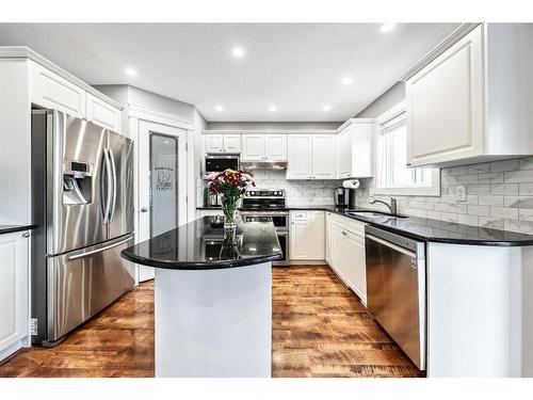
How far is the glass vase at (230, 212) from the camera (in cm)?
204.3
